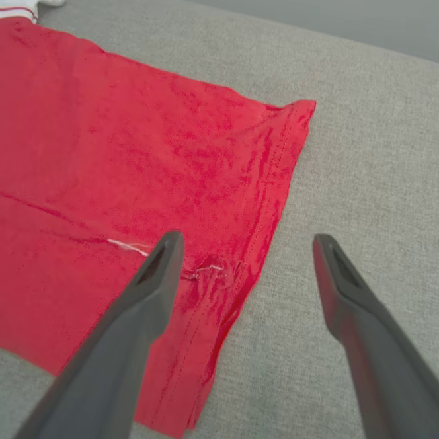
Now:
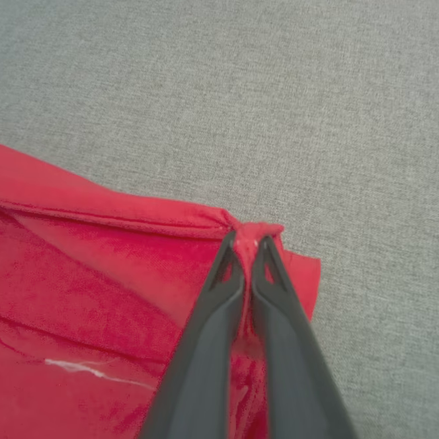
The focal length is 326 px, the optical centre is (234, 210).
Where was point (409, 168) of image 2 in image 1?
[354, 221]
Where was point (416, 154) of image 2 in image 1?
[359, 210]
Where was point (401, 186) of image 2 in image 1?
[347, 234]
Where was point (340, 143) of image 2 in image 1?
[306, 198]
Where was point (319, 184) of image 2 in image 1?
[289, 229]
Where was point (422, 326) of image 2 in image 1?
hidden
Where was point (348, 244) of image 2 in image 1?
[307, 275]
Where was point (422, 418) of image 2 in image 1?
[351, 401]
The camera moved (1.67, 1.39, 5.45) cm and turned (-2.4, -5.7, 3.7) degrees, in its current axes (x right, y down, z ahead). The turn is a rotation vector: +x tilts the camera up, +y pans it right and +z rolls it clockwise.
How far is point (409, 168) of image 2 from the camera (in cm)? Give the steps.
Same point in image 1: (354, 221)
Lens distortion: small
Corrected for the turn = (354, 221) rotated by (2.4, 5.7, -3.7) degrees = (392, 198)
Disparity in y = 198 - 168 = 30 px
Pixels from centre = 198 - 210 = -12 px
Depth = (focal length * move down - pixels from centre * move ahead) / disparity = (326 * 1.39 - (-12) * 5.45) / 30 = (453.14 - (-65.4)) / 30 = 518.54 / 30 = 17.3 cm
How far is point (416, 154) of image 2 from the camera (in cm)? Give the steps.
Same point in image 1: (359, 210)
Lens distortion: small
Corrected for the turn = (359, 210) rotated by (2.4, 5.7, -3.7) degrees = (397, 187)
Disparity in y = 187 - 154 = 33 px
Pixels from centre = 187 - 210 = -23 px
Depth = (focal length * move down - pixels from centre * move ahead) / disparity = (326 * 1.39 - (-23) * 5.45) / 33 = (453.14 - (-125.35)) / 33 = 578.49 / 33 = 17.5 cm
